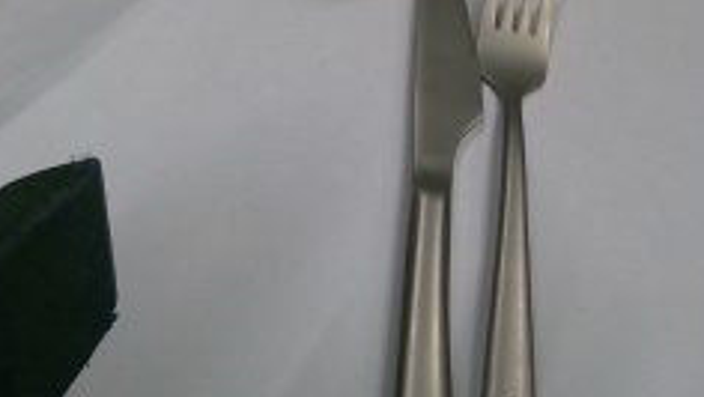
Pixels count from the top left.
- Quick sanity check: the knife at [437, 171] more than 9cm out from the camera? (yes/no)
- yes
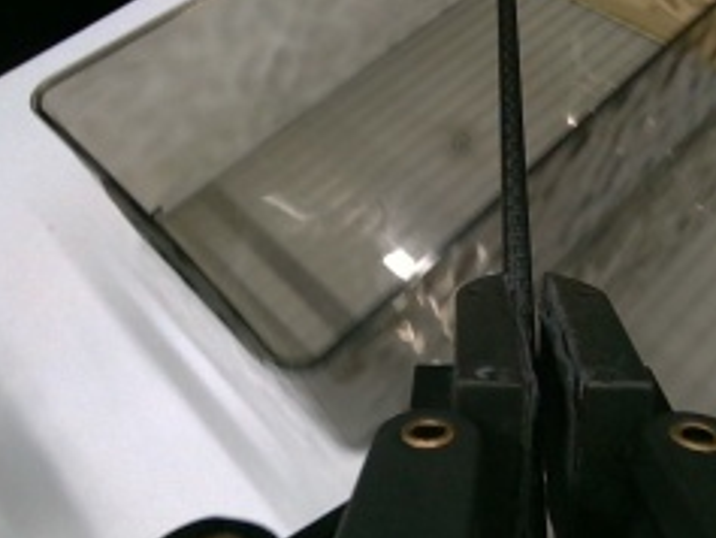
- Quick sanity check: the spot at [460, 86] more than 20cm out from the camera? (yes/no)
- yes
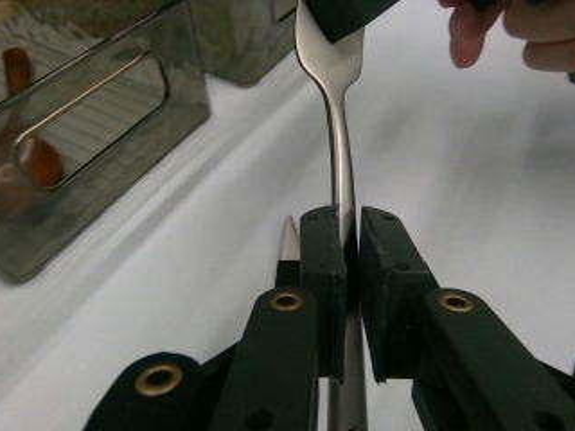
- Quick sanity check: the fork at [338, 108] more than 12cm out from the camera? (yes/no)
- yes
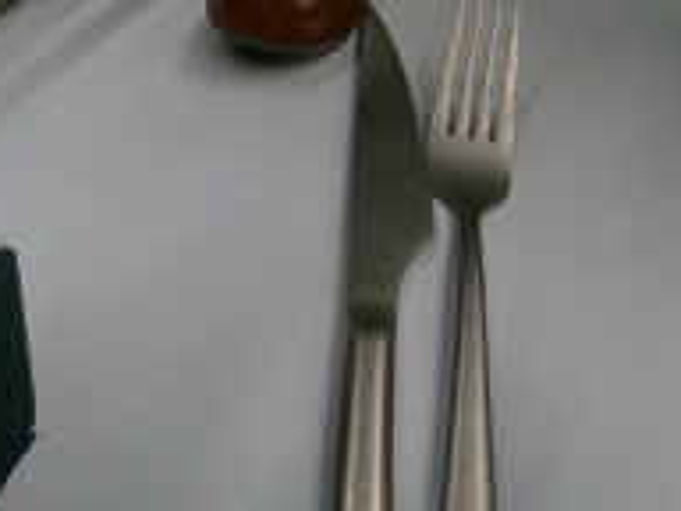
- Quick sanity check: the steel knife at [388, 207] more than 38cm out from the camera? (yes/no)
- no
